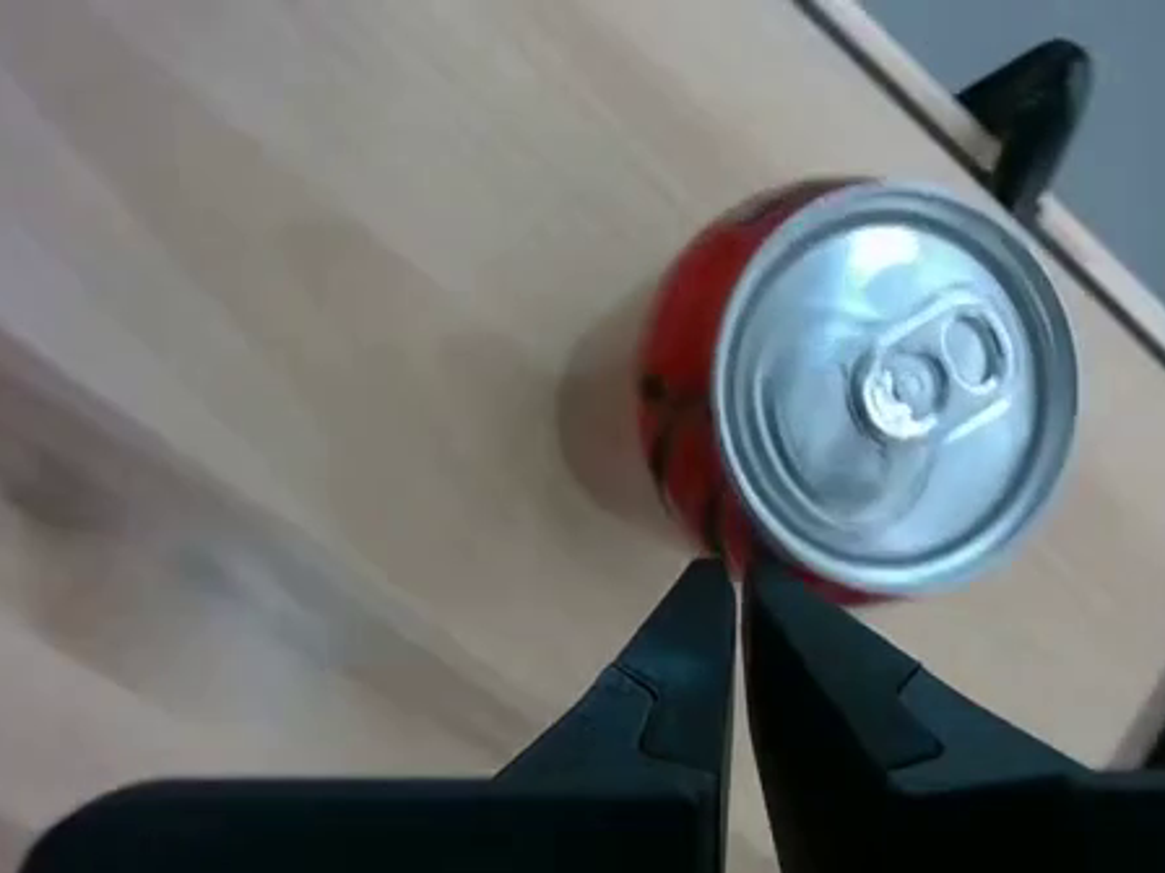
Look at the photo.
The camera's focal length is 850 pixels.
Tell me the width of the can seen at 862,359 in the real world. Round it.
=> The can seen at 862,359 measures 6 cm across.
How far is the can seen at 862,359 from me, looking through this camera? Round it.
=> Relative to the camera, the can seen at 862,359 sits at a depth of 11 cm.
